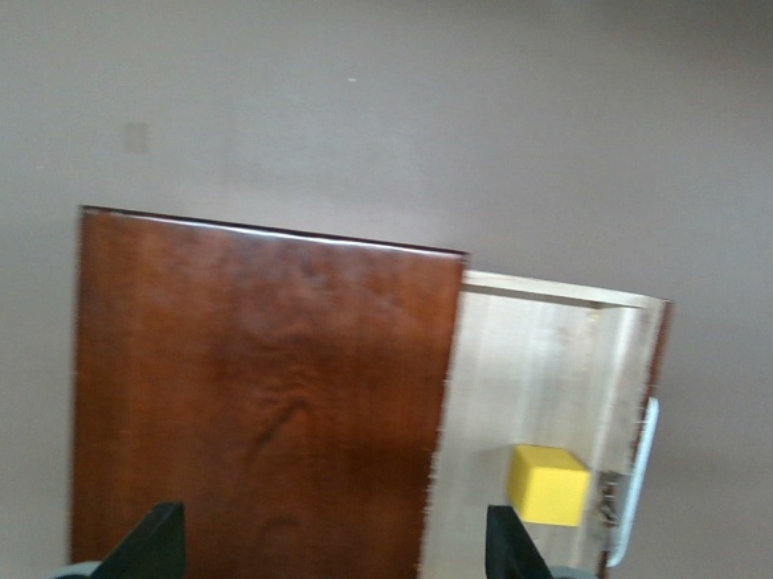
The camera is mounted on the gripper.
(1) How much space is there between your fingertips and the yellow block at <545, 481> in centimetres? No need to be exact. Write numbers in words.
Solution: thirty centimetres
